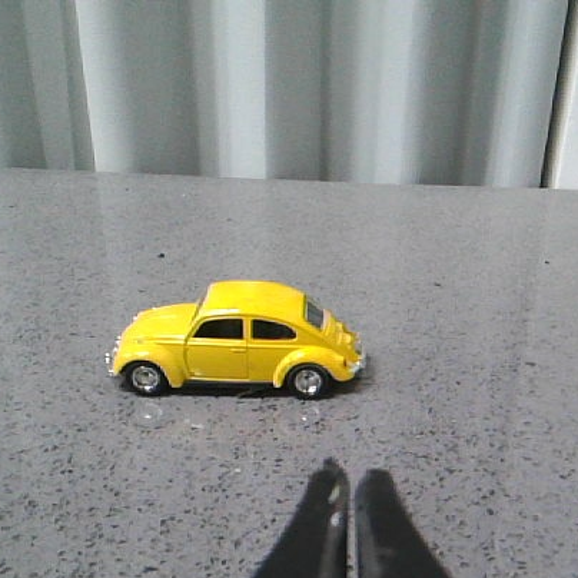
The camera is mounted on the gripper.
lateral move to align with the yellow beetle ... Left 3.8 cm
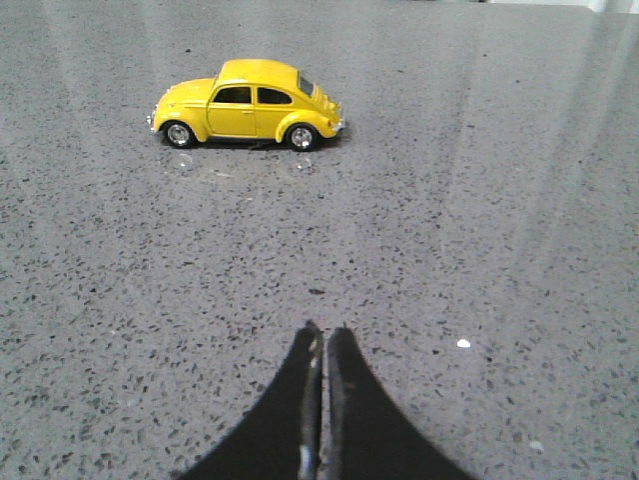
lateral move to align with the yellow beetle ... Left 3.3 cm
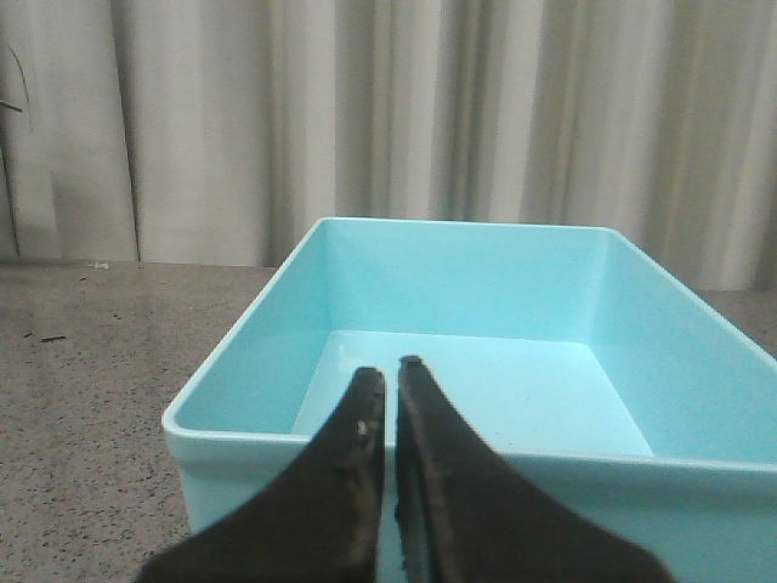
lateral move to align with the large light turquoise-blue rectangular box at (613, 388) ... Right 16.0 cm
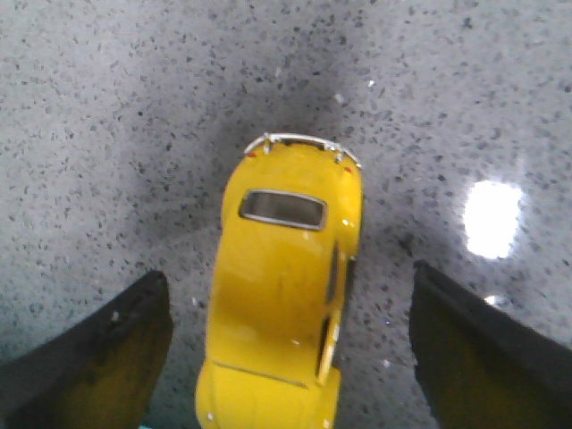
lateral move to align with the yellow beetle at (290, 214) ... Right 0.2 cm
